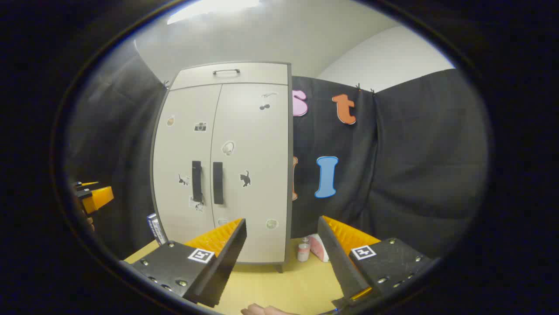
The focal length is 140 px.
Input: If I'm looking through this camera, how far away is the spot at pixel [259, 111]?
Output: About 438 millimeters.
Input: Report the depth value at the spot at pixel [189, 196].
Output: 385 millimeters or so.
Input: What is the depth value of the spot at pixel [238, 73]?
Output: It's about 427 millimeters away.
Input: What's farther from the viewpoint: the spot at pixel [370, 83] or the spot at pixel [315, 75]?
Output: The spot at pixel [315, 75] is the farther one.
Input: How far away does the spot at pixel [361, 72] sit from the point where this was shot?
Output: Approximately 1116 millimeters.
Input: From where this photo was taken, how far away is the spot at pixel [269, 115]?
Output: Around 444 millimeters.
